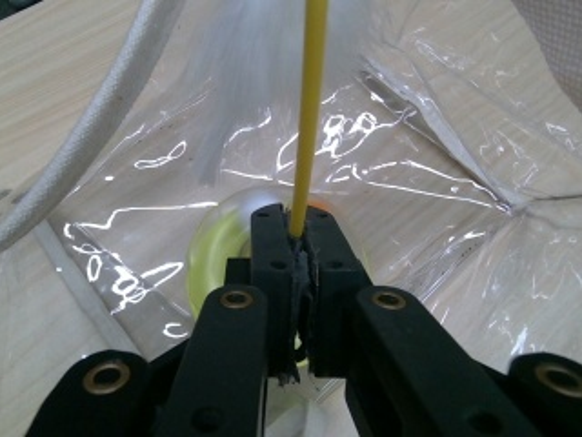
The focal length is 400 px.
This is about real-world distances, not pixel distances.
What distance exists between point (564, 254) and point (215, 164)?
23.0 cm

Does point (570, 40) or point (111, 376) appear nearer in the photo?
point (111, 376)

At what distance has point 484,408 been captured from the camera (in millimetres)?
52

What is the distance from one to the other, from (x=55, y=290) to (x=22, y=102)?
0.455 ft

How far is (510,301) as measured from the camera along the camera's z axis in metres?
0.249

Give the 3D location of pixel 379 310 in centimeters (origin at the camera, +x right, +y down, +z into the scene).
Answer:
(1.6, 1.7, 7.3)

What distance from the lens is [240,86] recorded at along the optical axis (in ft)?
0.893

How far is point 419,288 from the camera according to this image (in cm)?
24.3

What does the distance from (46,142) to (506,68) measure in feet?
1.112

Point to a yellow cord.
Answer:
[310, 110]

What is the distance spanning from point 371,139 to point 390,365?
230 millimetres

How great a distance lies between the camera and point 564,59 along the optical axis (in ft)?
0.428

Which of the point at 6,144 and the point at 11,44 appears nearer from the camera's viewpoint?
the point at 6,144

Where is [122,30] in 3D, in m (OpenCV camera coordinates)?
(-0.129, -0.144, 0.289)

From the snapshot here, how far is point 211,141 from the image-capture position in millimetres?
260

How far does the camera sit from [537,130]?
29.6 centimetres

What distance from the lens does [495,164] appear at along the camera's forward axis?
0.910 feet

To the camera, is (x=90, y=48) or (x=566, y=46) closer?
(x=566, y=46)
